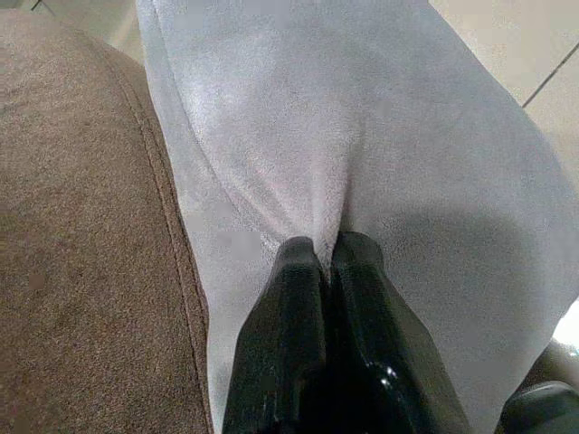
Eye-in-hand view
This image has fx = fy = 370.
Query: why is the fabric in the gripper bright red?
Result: it's not red, it's grey
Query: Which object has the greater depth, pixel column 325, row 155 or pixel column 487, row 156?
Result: Out of pixel column 325, row 155 and pixel column 487, row 156, the one further from the camera is pixel column 487, row 156.
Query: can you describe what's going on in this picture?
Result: a black two-fingered gripper is pinching a piece of soft grey fabric, which bunches up between the fingertips. a brown, stitched, upholstered-looking surface fills the left side, and pale floor tiles show at the top.
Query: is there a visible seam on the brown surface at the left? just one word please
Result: yes
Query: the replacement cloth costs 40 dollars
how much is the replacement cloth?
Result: 40 dollars
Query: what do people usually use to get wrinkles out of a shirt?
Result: an iron or a steamer
